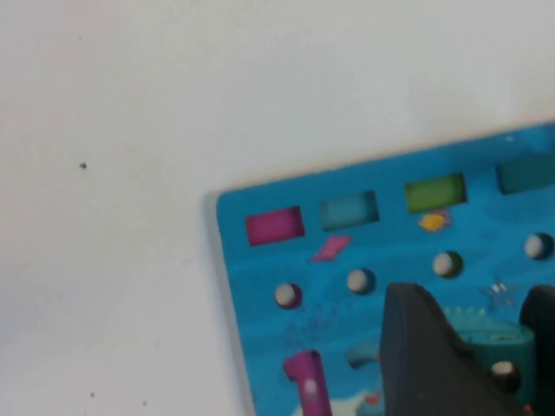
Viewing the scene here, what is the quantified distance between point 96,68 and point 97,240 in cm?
7.0

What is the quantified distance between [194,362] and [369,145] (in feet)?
0.387

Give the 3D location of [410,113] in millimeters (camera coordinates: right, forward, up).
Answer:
(57, 217, 42)

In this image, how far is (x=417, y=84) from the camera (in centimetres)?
21.5

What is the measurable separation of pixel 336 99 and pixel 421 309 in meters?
0.134

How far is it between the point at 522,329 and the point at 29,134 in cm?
19.2

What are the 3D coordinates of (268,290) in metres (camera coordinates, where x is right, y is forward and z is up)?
(-0.002, 0.220, -0.032)

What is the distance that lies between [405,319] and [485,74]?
154mm

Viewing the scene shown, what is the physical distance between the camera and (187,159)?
0.213 m

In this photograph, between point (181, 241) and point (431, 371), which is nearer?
point (431, 371)

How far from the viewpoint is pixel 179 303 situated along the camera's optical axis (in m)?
0.220

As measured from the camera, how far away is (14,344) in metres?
0.223

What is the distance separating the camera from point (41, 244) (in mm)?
218

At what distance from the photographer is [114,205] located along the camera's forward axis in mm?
215

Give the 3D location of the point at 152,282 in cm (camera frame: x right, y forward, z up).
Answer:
(-5.0, 21.8, -2.8)

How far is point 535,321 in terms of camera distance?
11.1cm

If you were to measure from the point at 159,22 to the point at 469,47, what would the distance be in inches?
4.92

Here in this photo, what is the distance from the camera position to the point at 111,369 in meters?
0.226

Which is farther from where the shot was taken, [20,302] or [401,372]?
[20,302]

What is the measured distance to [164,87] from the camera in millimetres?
212

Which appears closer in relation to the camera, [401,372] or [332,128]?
[401,372]
